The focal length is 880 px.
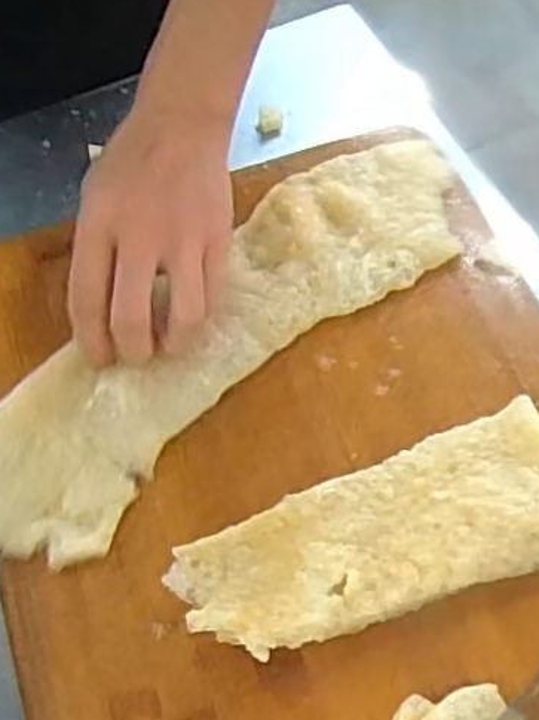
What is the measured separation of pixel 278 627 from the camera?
353 millimetres

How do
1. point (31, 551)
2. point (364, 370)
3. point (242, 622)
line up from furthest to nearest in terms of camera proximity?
point (364, 370), point (31, 551), point (242, 622)

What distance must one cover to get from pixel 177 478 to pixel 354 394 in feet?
0.321

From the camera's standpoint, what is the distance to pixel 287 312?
17.82 inches

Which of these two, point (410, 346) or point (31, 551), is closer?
point (31, 551)

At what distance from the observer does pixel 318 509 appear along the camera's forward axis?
1.281ft

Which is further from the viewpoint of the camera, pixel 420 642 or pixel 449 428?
pixel 449 428

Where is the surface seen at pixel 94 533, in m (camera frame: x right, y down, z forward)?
(-0.080, 0.080, 0.397)

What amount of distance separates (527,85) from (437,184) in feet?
4.350

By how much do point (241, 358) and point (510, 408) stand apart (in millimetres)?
133

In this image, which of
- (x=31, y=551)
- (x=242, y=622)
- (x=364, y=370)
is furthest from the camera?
(x=364, y=370)

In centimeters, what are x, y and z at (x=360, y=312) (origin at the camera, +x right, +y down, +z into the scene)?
(4.7, -2.4, 45.8)

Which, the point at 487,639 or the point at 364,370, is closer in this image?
the point at 487,639

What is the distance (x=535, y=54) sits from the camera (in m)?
1.709

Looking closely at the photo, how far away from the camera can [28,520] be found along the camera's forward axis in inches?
15.94

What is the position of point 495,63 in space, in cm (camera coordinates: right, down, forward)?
(42.6, -55.9, 169.1)

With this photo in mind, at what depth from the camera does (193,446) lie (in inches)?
16.74

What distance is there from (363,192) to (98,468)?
0.690 ft

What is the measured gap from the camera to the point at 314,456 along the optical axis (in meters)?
0.423

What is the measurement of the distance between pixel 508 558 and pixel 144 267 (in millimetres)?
206

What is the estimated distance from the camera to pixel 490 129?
1.657 meters

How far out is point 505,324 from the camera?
0.456m

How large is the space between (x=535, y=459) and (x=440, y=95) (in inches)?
53.51
